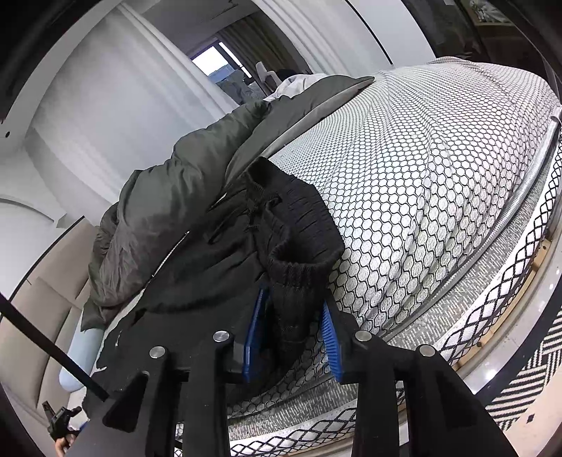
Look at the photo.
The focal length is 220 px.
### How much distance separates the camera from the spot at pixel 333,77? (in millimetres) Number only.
493

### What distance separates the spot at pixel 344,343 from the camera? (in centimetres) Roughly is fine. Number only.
7

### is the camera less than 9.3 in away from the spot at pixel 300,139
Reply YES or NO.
NO

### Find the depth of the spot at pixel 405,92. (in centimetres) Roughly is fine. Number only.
27

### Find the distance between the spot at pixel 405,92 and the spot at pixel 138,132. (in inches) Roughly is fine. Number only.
74

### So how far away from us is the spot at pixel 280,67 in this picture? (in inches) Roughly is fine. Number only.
106

